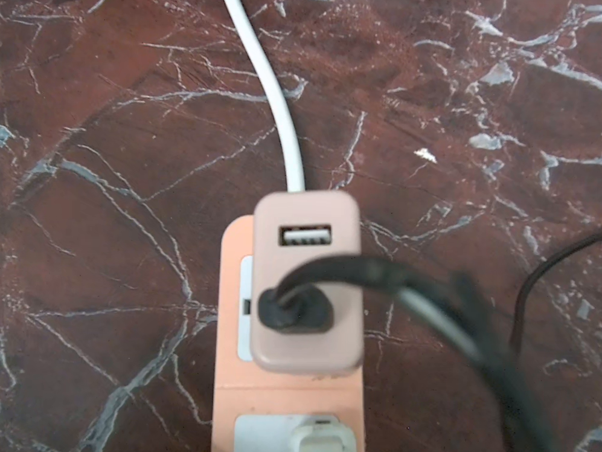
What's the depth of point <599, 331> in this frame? Approximately 14.6 centimeters.
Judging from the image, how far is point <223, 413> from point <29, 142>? Approximately 16.5 centimeters.
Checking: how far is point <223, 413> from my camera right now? Approximately 12.9 centimeters.
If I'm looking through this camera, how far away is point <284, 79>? Approximately 20.1 centimeters.
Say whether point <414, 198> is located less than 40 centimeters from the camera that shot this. Yes.
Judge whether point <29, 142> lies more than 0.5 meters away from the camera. No.
